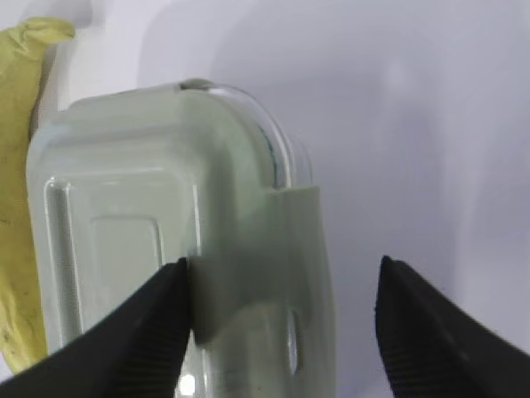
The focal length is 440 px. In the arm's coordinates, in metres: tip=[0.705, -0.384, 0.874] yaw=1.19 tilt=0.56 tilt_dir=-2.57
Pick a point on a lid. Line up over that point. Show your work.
Lid: at (133, 248)
Spot straight below the gripper: (282, 289)
Offset right in the image ≈ -0.044 m
Offset up in the image ≈ 0.009 m
Image right, in the arm's axes = (cos(yaw), sin(yaw)) = (cos(1.19), sin(1.19)) = (0.372, 0.928)
Image up, in the arm's axes = (-sin(yaw), cos(yaw)) = (-0.928, 0.372)
Move = offset right × image right + offset up × image up = -0.044 × (0.372, 0.928) + 0.009 × (-0.928, 0.372) = (-0.025, -0.037) m
Target = tip + move = (0.705, -0.384) + (-0.025, -0.037) = (0.680, -0.421) m
Length of the move = √((-0.025)² + (-0.037)²) = 0.045 m
Lined up to begin with (within 0.02 m)? 0.045 ≥ 0.02, so no
